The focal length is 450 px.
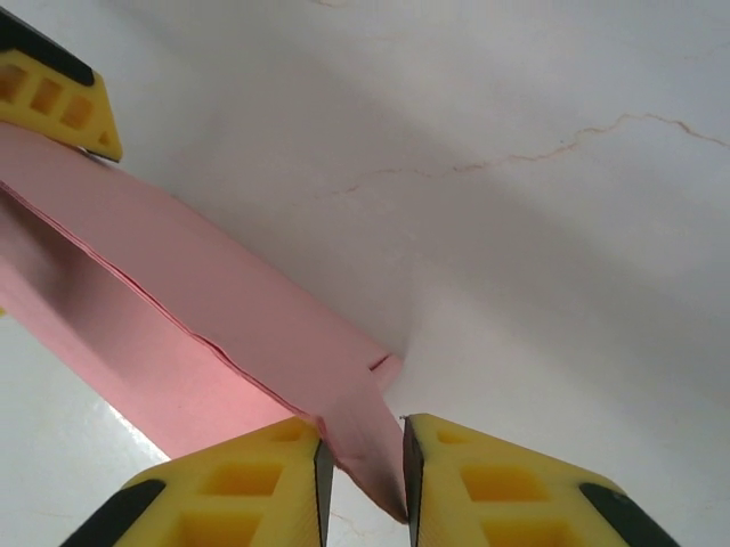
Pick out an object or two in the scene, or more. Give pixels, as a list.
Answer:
- long pink slab (171,296)

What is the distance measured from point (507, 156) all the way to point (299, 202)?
10.7 centimetres

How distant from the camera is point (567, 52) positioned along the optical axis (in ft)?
0.739

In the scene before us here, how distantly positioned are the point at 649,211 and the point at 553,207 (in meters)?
0.043

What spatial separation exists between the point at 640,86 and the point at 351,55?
14.7cm

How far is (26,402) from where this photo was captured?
0.234 metres

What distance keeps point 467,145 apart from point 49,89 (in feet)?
0.568

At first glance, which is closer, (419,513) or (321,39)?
(419,513)

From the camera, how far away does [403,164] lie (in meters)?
0.228

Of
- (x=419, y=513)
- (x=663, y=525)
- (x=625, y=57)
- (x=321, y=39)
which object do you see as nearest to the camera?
(x=419, y=513)

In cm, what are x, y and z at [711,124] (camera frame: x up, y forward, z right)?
(7.0, 21.0, 16.5)

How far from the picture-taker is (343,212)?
22.8 centimetres

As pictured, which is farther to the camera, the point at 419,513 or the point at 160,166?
the point at 160,166

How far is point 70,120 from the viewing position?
0.476ft

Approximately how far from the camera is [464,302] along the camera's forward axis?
0.696 feet

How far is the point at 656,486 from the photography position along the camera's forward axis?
0.618 feet

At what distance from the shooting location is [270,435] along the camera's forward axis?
78 millimetres

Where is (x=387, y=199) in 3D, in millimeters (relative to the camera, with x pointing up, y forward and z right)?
(37, 226, 12)
